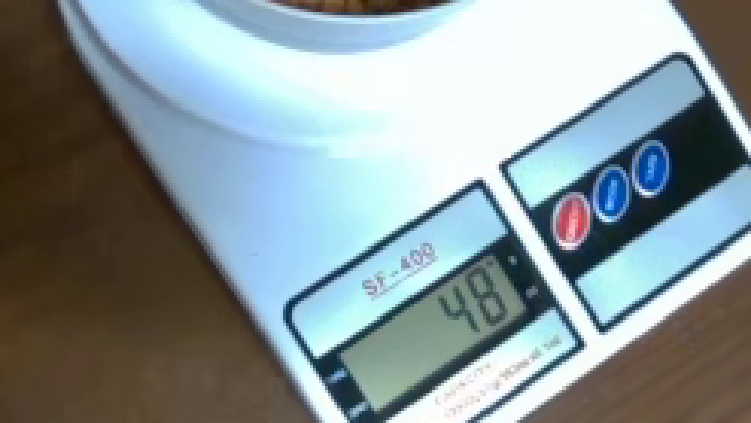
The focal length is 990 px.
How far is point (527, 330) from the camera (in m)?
0.27
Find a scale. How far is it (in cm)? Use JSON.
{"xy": [469, 196], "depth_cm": 27.3}
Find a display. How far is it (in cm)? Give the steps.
Pixel: (469, 311)
Edge pixels: (357, 380), (508, 284)
Apparent span = √((508 - 357)² + (380 - 284)²) = 179 px
True span ≈ 5.0 cm
Depth = focal length × true span / apparent span = 990 × 5.0 / 179 = 27.7 cm
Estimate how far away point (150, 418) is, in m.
0.28
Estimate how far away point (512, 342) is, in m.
0.27
